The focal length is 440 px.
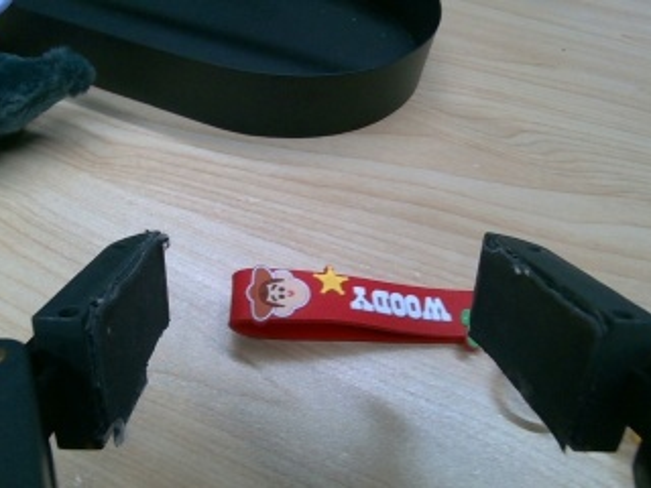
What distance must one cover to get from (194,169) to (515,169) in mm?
135

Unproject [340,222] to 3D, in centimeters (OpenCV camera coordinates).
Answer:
(0.5, -0.8, 16.4)

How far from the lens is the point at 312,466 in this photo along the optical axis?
0.112m

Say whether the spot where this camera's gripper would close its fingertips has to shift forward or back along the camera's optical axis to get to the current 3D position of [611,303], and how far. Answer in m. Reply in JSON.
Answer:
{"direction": "back", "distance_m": 0.041}

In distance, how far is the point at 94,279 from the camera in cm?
7.1

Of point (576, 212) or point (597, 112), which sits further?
point (597, 112)

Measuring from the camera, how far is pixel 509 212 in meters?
0.180

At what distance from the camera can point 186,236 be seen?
0.493ft

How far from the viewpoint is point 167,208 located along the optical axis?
6.16 inches

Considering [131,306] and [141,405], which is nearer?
[131,306]

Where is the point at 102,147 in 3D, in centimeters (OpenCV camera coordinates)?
(-9.0, -3.9, 17.1)

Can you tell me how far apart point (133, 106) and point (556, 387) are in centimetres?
18.6

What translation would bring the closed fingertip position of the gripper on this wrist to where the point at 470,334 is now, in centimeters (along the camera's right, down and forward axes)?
(3.4, 1.4, -1.1)

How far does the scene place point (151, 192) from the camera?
160 millimetres

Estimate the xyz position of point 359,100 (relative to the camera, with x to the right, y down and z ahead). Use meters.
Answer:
(0.013, -0.060, 0.185)

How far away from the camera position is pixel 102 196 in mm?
156

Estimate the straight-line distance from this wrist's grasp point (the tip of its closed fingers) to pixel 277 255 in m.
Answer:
0.041

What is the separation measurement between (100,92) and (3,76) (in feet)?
0.163

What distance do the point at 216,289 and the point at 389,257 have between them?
0.199ft

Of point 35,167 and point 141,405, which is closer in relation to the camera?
point 141,405

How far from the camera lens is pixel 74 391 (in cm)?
6.2

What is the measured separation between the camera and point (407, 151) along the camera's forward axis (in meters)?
0.194

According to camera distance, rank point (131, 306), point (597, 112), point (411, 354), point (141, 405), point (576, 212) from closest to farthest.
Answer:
point (131, 306) → point (141, 405) → point (411, 354) → point (576, 212) → point (597, 112)

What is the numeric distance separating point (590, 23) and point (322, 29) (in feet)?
0.593

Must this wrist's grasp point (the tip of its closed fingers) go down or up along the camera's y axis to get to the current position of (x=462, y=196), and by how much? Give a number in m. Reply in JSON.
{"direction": "up", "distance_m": 0.025}

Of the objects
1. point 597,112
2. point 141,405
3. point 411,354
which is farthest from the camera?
point 597,112

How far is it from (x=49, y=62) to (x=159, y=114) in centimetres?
4.6
